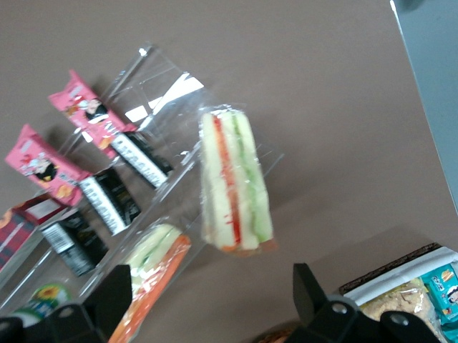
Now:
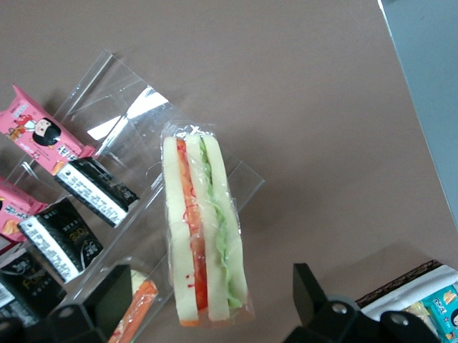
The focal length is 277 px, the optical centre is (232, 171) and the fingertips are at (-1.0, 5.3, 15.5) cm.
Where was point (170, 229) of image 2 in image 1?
[210, 182]
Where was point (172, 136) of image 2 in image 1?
[209, 113]
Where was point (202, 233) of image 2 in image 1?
[236, 186]
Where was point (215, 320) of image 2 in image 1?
[246, 248]
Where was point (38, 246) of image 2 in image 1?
[92, 203]
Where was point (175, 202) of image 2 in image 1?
[214, 163]
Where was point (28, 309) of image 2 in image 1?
[84, 254]
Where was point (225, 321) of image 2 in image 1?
[254, 250]
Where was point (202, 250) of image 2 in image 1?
[236, 199]
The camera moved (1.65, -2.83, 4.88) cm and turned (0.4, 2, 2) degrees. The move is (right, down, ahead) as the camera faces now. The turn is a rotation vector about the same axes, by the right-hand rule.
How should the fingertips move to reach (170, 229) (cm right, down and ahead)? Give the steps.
Match in image 1: (210, 182)
Lens distortion: small
Corrected for the turn = (210, 182) rotated by (-0.4, -2, -2) degrees = (201, 185)
Disparity in y = 185 - 229 = -44 px
Pixels from centre = 185 - 171 = 14 px
Depth = (focal length * move down - pixels from centre * move ahead) / disparity = (277 * (-2.83) - 14 * 4.88) / (-44) = (-783.91 - 68.32) / (-44) = -852.23 / (-44) = 19.4 cm
Right of the camera = (x - centre x) * depth / focal length = (170 - 232) * 19.4 / 277 = -4.3 cm
Down from the camera = (y - centre y) * depth / focal length = (229 - 171) * 19.4 / 277 = 4.1 cm
Offset = (right, down, depth) - fingertips = (-4.3, 4.1, 19.4) - (-1.0, 5.3, 15.5) = (-3.3, -1.2, 3.9) cm
Between the fingers? no
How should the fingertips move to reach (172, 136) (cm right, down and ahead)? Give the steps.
Match in image 1: (209, 113)
Lens distortion: small
Corrected for the turn = (209, 113) rotated by (-0.4, -2, -2) degrees = (197, 116)
Disparity in x = 197 - 172 = 25 px
Pixels from centre = 197 - 232 = -35 px
Depth = (focal length * move right - pixels from centre * move ahead) / disparity = (277 * 1.65 - (-35) * 4.88) / 25 = (457.05 - (-170.8)) / 25 = 627.85 / 25 = 25.1 cm
Right of the camera = (x - centre x) * depth / focal length = (172 - 232) * 25.1 / 277 = -5.4 cm
Down from the camera = (y - centre y) * depth / focal length = (136 - 171) * 25.1 / 277 = -3.2 cm
Offset = (right, down, depth) - fingertips = (-5.4, -3.2, 25.1) - (-1.0, 5.3, 15.5) = (-4.4, -8.5, 9.6) cm
Between the fingers? no
